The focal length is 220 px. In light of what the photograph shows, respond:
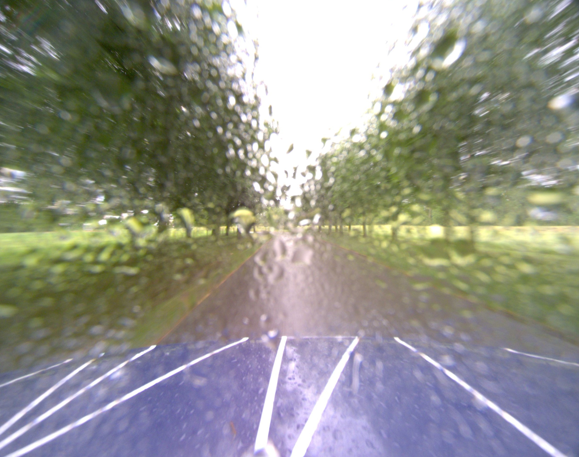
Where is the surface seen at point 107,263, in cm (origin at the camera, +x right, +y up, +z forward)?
(-973, -187, 1141)

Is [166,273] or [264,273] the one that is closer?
[264,273]

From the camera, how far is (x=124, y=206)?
714 inches

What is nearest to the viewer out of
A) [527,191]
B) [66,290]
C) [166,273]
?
[66,290]

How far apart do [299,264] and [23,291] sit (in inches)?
350

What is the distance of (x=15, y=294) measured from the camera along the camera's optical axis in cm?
601

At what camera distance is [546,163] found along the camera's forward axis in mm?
10517

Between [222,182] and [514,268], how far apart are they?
1798cm

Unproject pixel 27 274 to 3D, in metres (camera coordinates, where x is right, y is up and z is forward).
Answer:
(-10.61, -1.84, 8.60)

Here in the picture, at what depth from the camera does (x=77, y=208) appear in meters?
13.0

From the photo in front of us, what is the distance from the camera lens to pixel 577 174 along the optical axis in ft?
32.5

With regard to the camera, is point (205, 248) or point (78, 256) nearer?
point (78, 256)

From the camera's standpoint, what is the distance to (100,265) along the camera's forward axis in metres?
10.9

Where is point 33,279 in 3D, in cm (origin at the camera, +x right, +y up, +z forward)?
(-951, -189, 790)

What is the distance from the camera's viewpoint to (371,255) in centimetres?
1127

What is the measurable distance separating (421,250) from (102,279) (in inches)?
712

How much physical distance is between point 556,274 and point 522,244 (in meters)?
13.6

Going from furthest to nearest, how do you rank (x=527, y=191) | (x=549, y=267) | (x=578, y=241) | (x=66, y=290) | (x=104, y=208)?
(x=578, y=241) → (x=104, y=208) → (x=527, y=191) → (x=549, y=267) → (x=66, y=290)

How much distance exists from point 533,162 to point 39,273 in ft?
74.8

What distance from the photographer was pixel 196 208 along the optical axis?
3032 cm

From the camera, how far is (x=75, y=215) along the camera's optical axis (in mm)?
12862

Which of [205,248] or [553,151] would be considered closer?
[553,151]

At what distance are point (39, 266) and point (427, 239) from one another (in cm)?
3378
